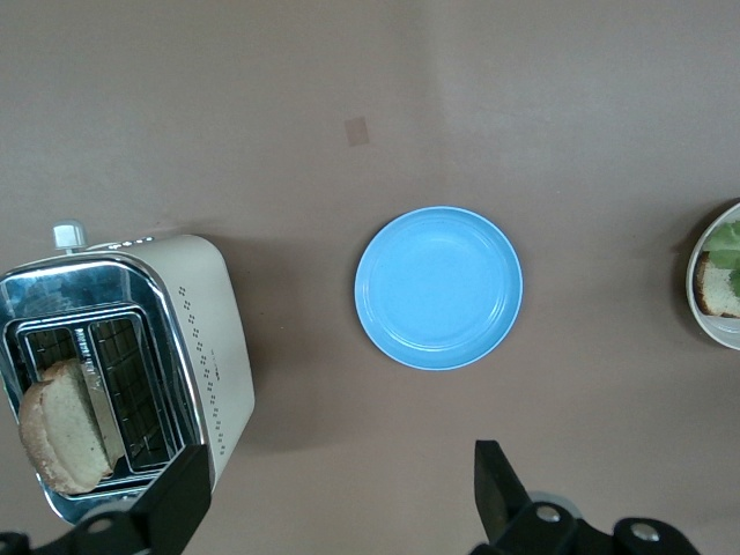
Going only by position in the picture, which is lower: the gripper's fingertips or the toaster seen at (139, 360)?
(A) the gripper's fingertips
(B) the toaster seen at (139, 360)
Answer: (A)
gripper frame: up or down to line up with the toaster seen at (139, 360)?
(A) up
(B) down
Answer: (B)
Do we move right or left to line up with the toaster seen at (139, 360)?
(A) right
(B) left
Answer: (B)
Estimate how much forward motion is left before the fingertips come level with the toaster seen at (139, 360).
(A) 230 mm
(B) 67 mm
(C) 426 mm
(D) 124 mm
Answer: (A)
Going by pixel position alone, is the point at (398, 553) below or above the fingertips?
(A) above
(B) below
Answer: (B)
